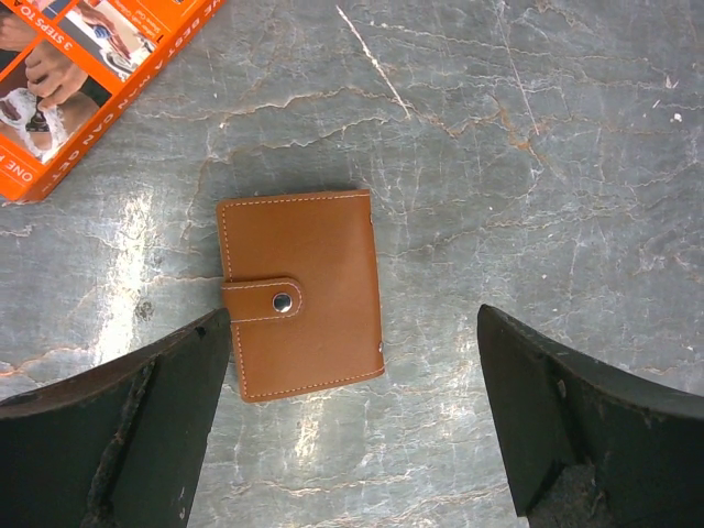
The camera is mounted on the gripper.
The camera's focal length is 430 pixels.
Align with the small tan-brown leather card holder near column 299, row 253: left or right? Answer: The small tan-brown leather card holder near column 299, row 253 is positioned to the gripper's left.
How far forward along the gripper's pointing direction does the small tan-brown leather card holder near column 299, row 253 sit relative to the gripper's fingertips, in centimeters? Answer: The fingertips would draw level with the small tan-brown leather card holder near column 299, row 253 after a forward move of 6.4 centimeters.
